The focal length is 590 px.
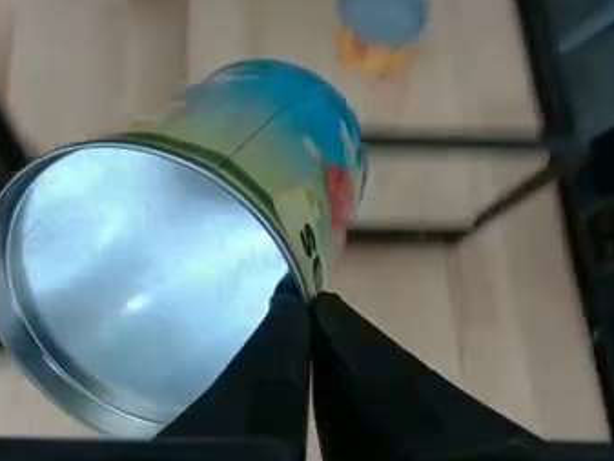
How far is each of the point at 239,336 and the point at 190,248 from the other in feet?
0.069

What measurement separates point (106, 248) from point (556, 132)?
1.452 feet

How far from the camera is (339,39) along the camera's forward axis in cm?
42.0

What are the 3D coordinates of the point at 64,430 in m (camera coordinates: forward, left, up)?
(0.374, 0.159, -0.131)

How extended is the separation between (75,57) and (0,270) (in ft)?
1.278

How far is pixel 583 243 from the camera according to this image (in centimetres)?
44.7

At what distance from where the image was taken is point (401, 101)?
0.426 m

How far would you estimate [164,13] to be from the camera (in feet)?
1.563

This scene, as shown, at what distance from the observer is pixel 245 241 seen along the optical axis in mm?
120

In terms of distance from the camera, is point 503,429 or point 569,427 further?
point 569,427

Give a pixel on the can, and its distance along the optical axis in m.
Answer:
(206, 226), 0.120 m

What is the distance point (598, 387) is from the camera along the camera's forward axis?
433 millimetres

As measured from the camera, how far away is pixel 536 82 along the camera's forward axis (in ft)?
1.647

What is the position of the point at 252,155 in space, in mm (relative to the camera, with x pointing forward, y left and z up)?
(112, 11, 14)

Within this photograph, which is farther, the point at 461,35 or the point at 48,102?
the point at 461,35

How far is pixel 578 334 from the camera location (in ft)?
1.447

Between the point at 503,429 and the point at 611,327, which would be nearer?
the point at 503,429

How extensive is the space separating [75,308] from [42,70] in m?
0.391
